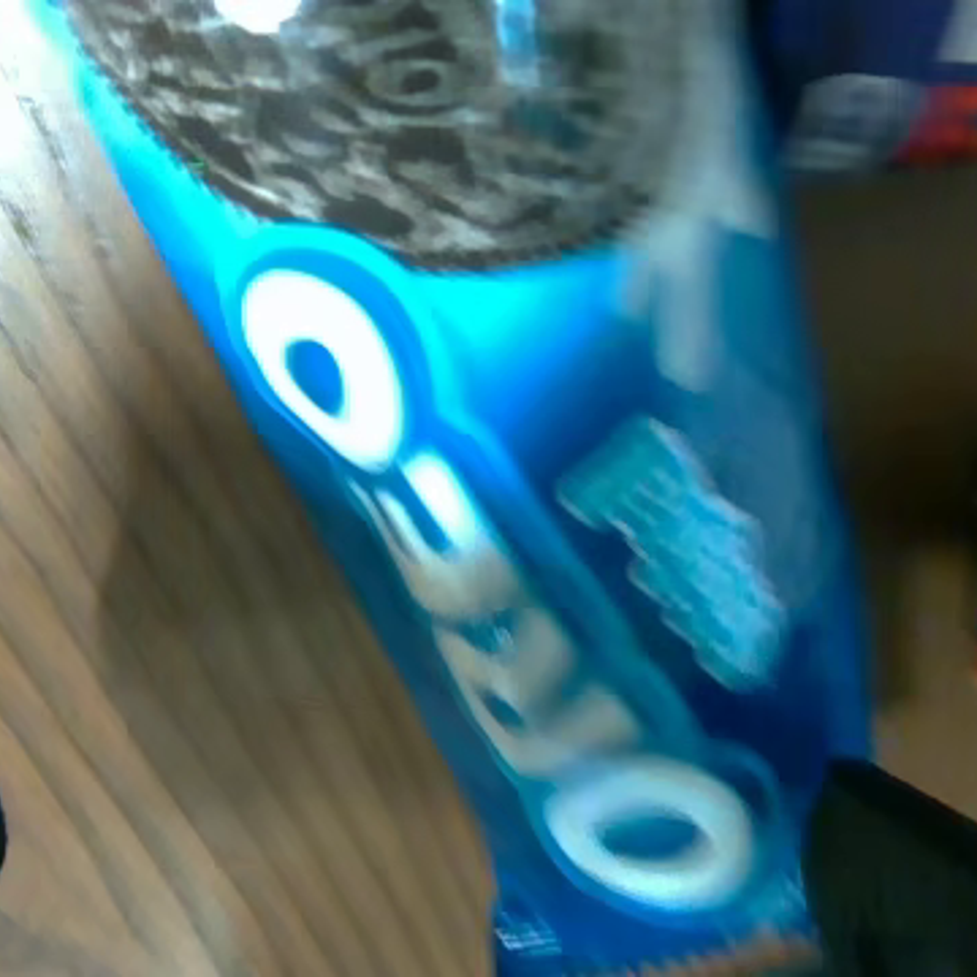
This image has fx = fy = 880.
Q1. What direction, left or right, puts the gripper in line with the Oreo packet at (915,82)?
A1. Looks like right.

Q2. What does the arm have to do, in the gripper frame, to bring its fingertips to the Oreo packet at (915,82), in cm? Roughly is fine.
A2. Move 4 cm to the right, 7 cm up and 1 cm forward.

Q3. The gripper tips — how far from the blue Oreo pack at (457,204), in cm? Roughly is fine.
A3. I'd put it at 7 cm.

